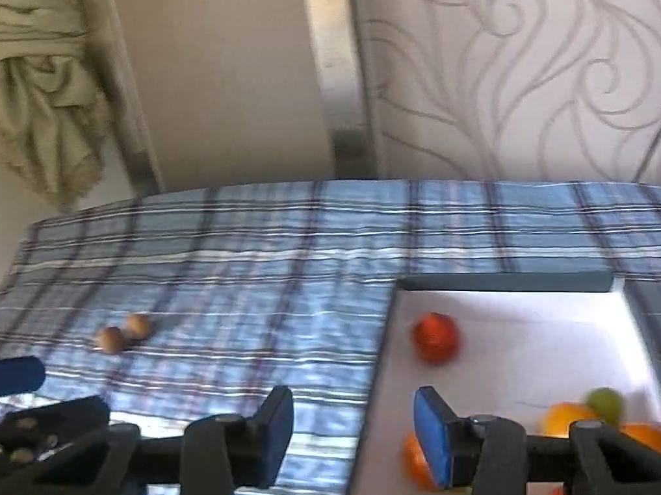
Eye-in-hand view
[request] Does the red fruit at x=437, y=336 measure less than 8 centimeters from side to side? Write 1 for yes and 0 for no.
[reply] 1
[request] Between the green fruit at x=603, y=401 and the white tray at x=534, y=351, which is further from where the shot was taken?
[reply] The white tray
[request] How far is the white tray at x=534, y=351 from the red fruit at x=437, y=336?
[reply] About 7.2 centimeters
